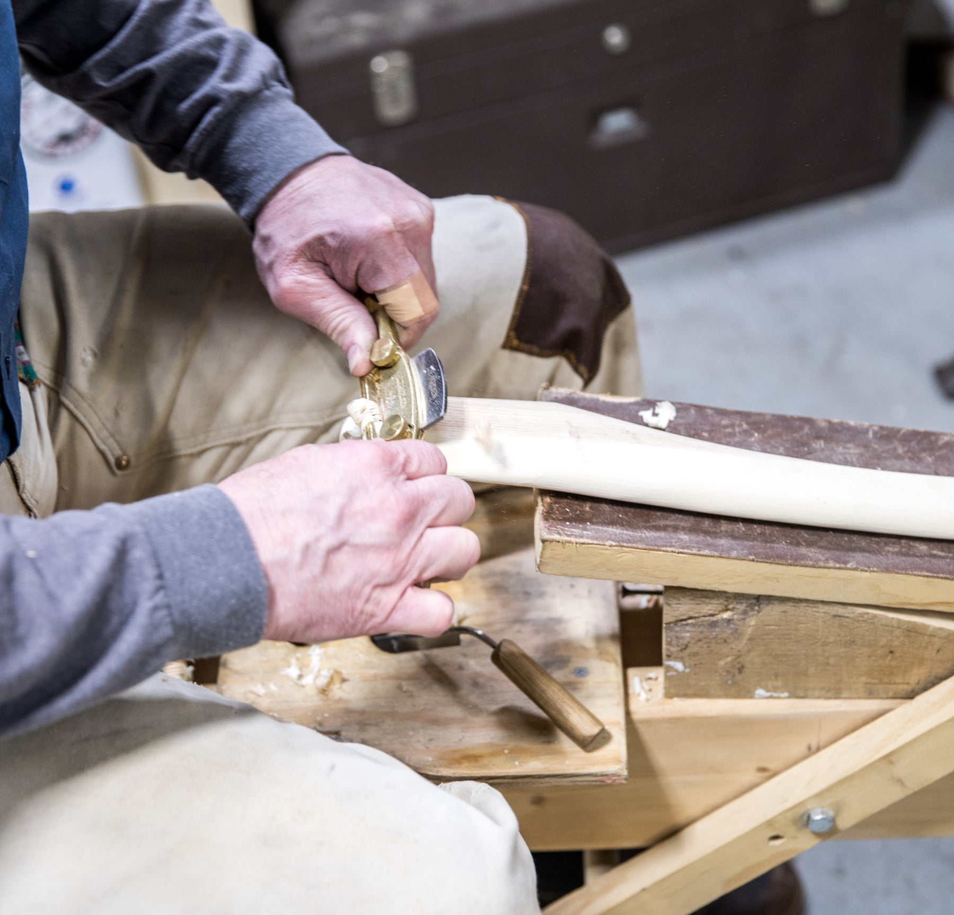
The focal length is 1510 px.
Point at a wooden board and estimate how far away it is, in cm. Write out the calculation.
Position in the image: (461, 684)
Endpoints: (223, 693), (621, 670)
Size in pixels = √((621 − 223)² + (693 − 670)²) = 399 px
Real size ≈ 21.4 cm
Distance = focal length × real size / size in pixels = 1510 × 21.4 / 399 = 81.0 cm
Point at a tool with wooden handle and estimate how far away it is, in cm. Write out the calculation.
Position in the image: (518, 676)
Endpoints: (373, 635), (604, 727)
Size in pixels = √((604 − 373)² + (727 − 635)²) = 249 px
Real size ≈ 12.8 cm
Distance = focal length × real size / size in pixels = 1510 × 12.8 / 249 = 77.6 cm
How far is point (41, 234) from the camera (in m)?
0.84
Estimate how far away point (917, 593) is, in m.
0.75
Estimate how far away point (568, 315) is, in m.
0.87
